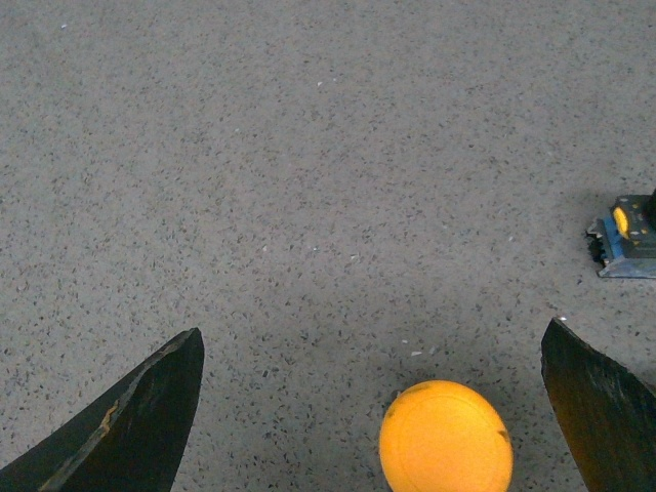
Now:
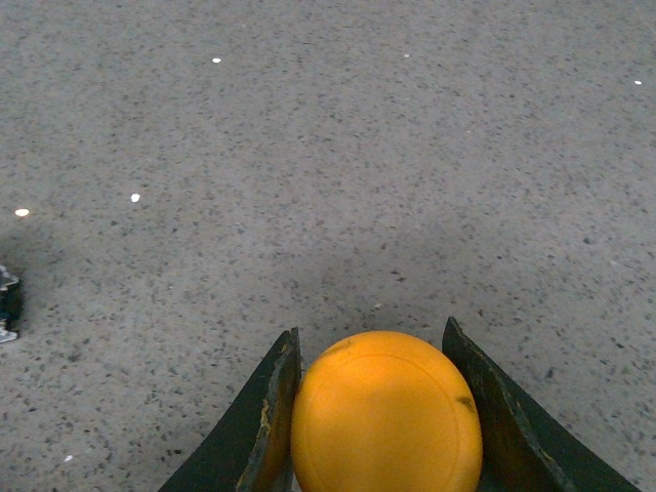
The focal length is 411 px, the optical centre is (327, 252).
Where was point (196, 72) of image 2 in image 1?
out of view
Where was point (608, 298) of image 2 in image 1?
out of view
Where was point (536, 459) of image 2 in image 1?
on the gripper
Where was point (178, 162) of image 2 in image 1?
out of view
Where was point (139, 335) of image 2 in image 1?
out of view
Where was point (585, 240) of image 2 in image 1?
out of view
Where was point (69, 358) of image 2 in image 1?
out of view
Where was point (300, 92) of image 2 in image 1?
out of view
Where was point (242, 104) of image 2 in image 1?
out of view
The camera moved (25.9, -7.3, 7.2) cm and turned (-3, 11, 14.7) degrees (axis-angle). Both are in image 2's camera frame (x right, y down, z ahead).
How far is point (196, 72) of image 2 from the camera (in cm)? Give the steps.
In image 1: out of view, so can't triangulate
Depth by eye: about 23.6 cm
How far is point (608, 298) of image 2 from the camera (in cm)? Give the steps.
In image 1: out of view, so can't triangulate
Depth by eye: about 17.9 cm
